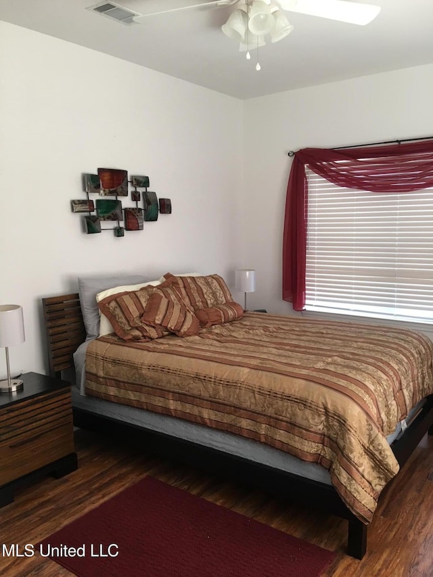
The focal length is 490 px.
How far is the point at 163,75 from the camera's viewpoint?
3975mm

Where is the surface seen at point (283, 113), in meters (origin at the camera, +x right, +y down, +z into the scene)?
(0.63, -1.65, 4.58)

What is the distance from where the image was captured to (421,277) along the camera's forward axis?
397 cm

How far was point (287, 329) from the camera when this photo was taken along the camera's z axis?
3.42 m

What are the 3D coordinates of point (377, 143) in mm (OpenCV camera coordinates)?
(1355, -1221, 4078)

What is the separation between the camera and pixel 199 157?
443 cm

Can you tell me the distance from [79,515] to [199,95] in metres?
3.49

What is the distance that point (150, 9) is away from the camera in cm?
265

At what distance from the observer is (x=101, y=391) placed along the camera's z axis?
299 cm

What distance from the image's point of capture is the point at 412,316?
405 centimetres

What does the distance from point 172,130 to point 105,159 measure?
0.83m

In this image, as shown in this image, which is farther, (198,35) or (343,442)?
(198,35)

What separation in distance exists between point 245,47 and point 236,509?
103 inches

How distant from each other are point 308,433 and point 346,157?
9.15ft

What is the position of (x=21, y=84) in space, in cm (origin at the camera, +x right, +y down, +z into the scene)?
(-120, -126, 299)

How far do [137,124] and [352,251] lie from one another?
2.13 m

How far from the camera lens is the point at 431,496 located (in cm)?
258

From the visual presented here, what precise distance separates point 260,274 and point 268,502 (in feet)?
8.99

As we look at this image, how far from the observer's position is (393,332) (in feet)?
10.5

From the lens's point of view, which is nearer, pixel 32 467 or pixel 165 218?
pixel 32 467

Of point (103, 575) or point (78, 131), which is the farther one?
point (78, 131)

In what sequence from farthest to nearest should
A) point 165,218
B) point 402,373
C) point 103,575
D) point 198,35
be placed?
point 165,218 > point 198,35 > point 402,373 > point 103,575

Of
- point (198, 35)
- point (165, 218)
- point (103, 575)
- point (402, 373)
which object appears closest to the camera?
point (103, 575)
